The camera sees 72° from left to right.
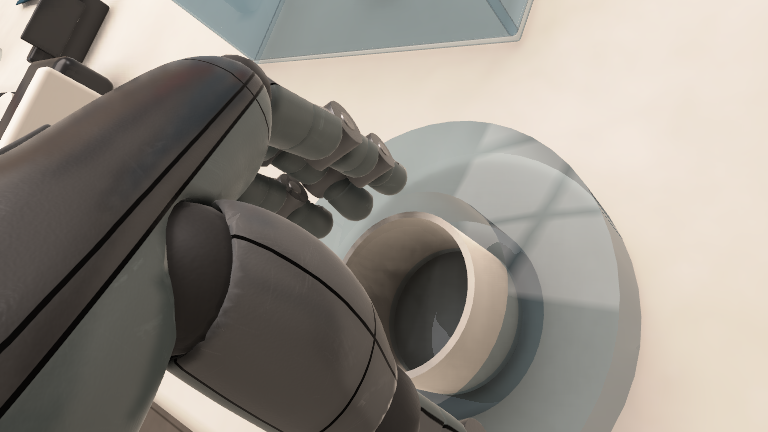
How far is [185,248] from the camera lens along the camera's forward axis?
84mm

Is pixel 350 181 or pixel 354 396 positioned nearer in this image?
pixel 354 396

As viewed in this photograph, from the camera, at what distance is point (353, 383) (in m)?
0.101

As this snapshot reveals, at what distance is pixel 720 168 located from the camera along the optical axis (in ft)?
0.728

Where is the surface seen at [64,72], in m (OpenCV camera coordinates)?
(-0.363, -0.163, 0.603)

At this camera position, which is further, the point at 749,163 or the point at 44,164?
the point at 749,163

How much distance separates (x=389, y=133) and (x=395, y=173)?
0.123 m

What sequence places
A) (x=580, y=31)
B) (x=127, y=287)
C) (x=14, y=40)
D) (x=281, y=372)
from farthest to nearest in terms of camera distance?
(x=14, y=40) > (x=580, y=31) > (x=281, y=372) > (x=127, y=287)

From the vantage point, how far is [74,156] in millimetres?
79

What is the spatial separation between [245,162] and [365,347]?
1.83 inches

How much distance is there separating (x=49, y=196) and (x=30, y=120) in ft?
1.305

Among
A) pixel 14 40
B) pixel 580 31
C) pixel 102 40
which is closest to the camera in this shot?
pixel 580 31

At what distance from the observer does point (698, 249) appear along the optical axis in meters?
0.216

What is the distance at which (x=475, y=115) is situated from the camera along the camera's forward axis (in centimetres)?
30.9

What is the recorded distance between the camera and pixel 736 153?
0.723 feet

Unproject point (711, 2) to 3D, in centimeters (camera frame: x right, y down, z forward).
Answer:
(15.4, -10.1, 25.0)

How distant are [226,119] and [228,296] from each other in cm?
4.2

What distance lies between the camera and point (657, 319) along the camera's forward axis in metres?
0.215

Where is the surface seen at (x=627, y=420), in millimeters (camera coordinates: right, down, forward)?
(96, 80, 208)

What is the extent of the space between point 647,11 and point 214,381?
0.274m

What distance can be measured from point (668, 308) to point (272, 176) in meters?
0.282

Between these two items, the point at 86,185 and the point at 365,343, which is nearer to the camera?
the point at 86,185

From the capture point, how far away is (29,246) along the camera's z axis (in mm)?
65
